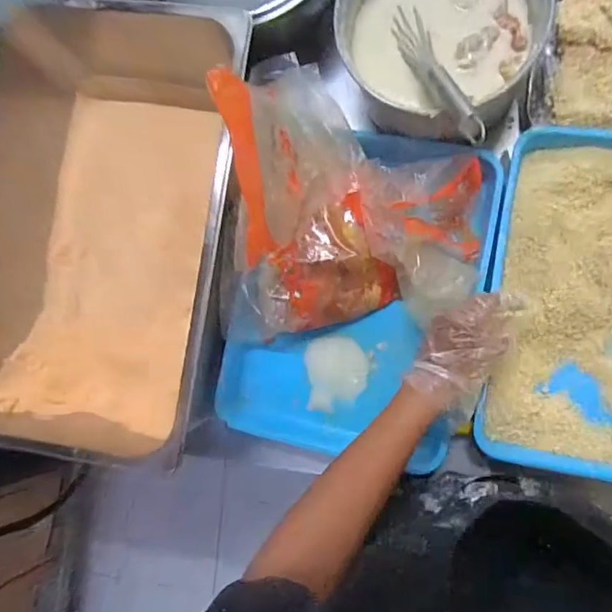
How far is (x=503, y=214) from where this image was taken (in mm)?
572

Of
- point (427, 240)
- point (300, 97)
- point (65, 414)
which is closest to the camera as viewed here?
point (427, 240)

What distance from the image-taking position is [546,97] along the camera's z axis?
59.1 centimetres

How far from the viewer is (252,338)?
64.3cm

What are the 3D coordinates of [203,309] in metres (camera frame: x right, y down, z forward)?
(-0.111, 0.007, 0.553)

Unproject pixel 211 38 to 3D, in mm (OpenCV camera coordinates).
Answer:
(-104, -306, 591)

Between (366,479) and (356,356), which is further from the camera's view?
(356,356)

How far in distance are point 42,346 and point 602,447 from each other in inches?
30.06

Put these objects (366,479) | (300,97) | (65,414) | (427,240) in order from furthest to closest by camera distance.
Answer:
(65,414), (300,97), (427,240), (366,479)

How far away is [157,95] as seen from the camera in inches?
28.65

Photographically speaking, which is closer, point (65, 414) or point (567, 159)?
point (567, 159)

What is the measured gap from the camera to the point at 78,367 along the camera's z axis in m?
0.709

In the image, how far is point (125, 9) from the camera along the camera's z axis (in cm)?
59.9

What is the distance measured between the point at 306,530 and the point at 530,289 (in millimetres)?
397

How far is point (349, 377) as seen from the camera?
0.636 meters

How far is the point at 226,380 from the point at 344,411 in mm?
159

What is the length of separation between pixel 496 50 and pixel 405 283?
0.959ft

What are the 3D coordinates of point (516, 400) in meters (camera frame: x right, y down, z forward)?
(0.260, 0.117, 0.555)

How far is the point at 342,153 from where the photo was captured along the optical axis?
1.903 feet

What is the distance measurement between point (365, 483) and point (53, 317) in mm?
524

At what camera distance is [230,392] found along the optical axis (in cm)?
62.5

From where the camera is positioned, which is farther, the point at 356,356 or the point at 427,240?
the point at 356,356

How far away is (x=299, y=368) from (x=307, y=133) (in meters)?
0.300
